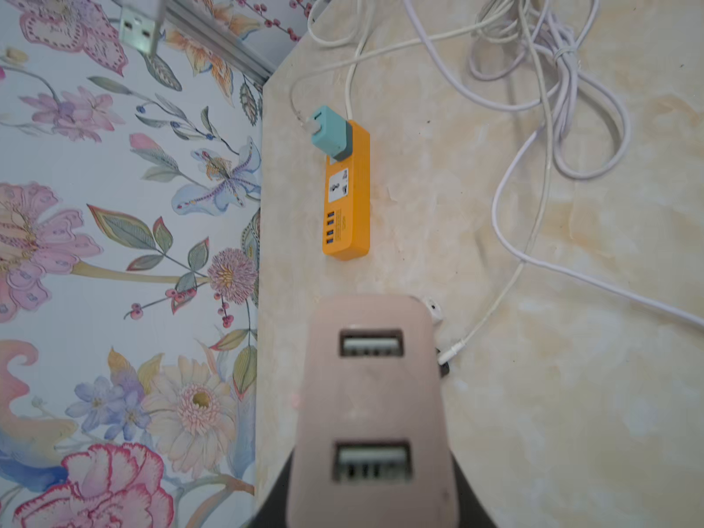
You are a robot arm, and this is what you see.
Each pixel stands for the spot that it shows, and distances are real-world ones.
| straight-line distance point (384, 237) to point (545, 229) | 15.9 centimeters |
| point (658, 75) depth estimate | 18.3 centimeters |
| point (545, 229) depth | 21.6 centimeters |
